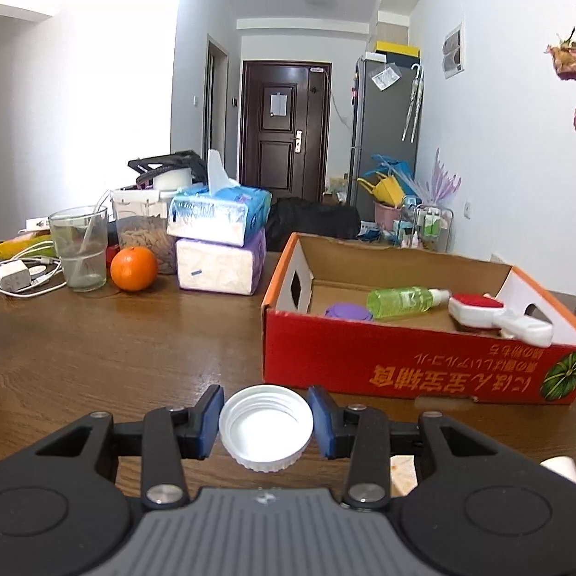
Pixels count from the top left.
the cardboard box at 411,358 vs the white screw lid at 265,424 farther: the cardboard box
the white screw lid at 265,424 width (real): 4 centimeters
distance between the cardboard box at 411,358 and the white screw lid at 265,424: 15 centimeters
